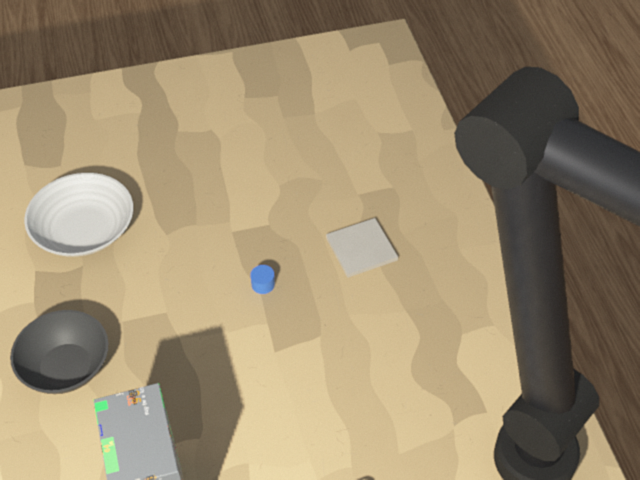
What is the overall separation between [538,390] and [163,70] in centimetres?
81.3

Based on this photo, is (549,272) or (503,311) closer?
(549,272)

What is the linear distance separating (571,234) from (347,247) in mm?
1009

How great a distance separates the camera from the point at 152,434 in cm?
95.6

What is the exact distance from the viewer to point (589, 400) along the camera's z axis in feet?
3.304

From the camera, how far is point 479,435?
1.130 meters

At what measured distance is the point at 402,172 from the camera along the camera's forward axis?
1380 mm

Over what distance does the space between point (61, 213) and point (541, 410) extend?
69.2 cm

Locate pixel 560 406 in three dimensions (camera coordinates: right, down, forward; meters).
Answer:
(0.235, 0.163, 0.980)

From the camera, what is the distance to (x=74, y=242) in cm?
130.4

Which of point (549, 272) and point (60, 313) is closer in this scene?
point (549, 272)

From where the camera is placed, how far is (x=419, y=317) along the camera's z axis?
1.230 meters

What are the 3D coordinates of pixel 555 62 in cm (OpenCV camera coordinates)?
(58.9, -44.4, 250.5)

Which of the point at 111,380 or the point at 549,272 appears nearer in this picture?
the point at 549,272

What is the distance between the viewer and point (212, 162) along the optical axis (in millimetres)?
1395

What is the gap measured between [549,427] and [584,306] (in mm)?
1113

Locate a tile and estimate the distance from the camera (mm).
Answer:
(361, 247), 1290 mm

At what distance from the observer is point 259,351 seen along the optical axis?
1202 millimetres
